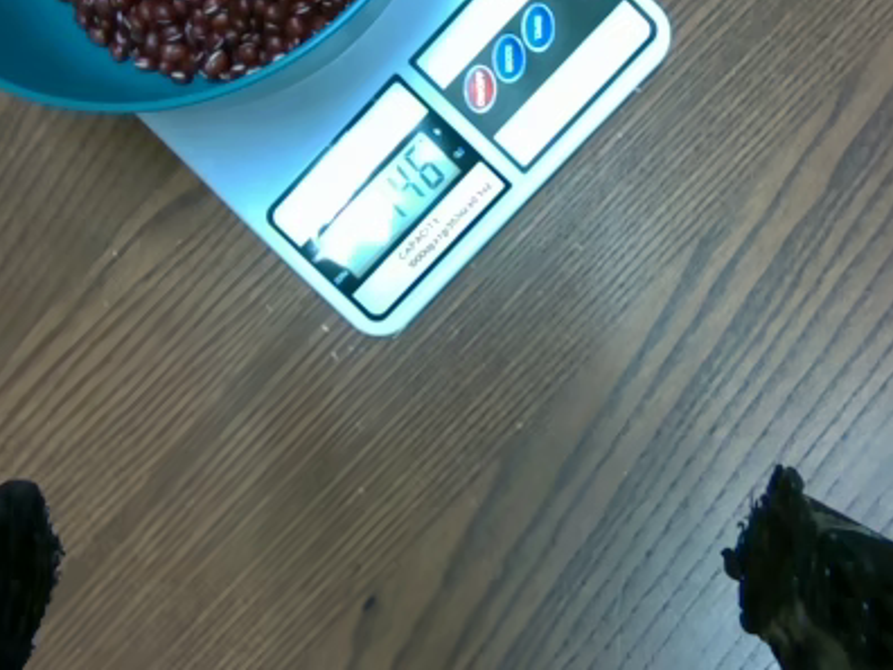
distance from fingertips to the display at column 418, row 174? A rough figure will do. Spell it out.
Seventeen centimetres.
